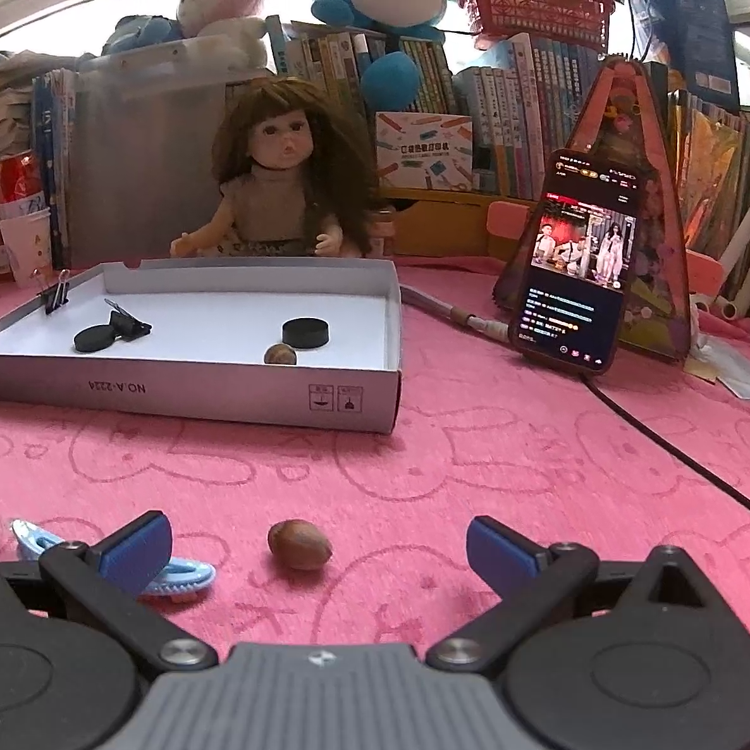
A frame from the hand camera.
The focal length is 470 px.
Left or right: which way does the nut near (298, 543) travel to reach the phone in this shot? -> right
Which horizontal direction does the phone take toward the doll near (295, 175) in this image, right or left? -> left
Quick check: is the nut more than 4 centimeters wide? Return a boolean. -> False
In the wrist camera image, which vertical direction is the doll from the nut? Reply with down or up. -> up
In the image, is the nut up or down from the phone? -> down
